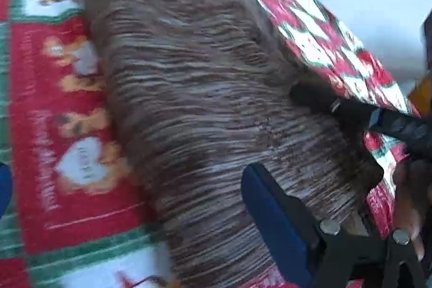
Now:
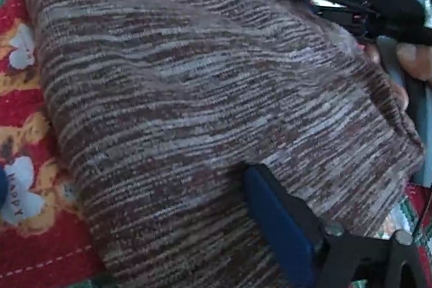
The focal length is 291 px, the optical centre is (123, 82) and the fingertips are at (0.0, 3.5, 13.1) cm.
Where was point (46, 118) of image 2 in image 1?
[108, 112]
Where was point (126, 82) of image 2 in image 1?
[168, 95]
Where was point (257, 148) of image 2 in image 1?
[255, 144]
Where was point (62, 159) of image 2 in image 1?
[120, 141]
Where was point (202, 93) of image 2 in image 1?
[218, 106]
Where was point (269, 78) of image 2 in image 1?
[262, 102]
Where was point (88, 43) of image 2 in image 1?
[145, 66]
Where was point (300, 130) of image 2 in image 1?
[282, 140]
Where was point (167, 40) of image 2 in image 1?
[194, 70]
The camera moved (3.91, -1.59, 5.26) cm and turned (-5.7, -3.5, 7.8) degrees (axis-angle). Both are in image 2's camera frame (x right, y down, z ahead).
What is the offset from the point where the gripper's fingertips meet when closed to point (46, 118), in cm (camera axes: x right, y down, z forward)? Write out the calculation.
Same point in image 1: (108, 112)
Lens distortion: small
Corrected for the turn = (108, 112) rotated by (5.7, 3.5, -7.8) degrees = (128, 84)
Disparity in x = 128 - 46 = 82 px
Pixels from centre = 128 - 123 = 5 px
Depth = (focal length * move right - pixels from centre * move ahead) / disparity = (291 * 3.91 - 5 * 5.26) / 82 = (1137.81 - 26.3) / 82 = 1111.51 / 82 = 13.6 cm
Right of the camera = (x - centre x) * depth / focal length = (46 - 123) * 13.6 / 291 = -3.6 cm
Down from the camera = (y - centre y) * depth / focal length = (118 - 82) * 13.6 / 291 = 1.7 cm
Offset = (right, down, depth) - fingertips = (-3.6, 1.7, 13.6) - (0.0, 3.5, 13.1) = (-3.6, -1.8, 0.5) cm
Between the fingers? maybe
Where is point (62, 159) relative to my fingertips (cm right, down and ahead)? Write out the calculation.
Same point in image 1: (120, 141)
Lens distortion: small
Corrected for the turn = (120, 141) rotated by (5.7, 3.5, -7.8) degrees = (144, 110)
Disparity in x = 144 - 62 = 82 px
Pixels from centre = 144 - 123 = 21 px
Depth = (focal length * move right - pixels from centre * move ahead) / disparity = (291 * 3.91 - 21 * 5.26) / 82 = (1137.81 - 110.46) / 82 = 1027.35 / 82 = 12.5 cm
Right of the camera = (x - centre x) * depth / focal length = (62 - 123) * 12.5 / 291 = -2.6 cm
Down from the camera = (y - centre y) * depth / focal length = (159 - 82) * 12.5 / 291 = 3.3 cm
Offset = (right, down, depth) - fingertips = (-2.6, 3.3, 12.5) - (0.0, 3.5, 13.1) = (-2.6, -0.2, -0.6) cm
Between the fingers? maybe
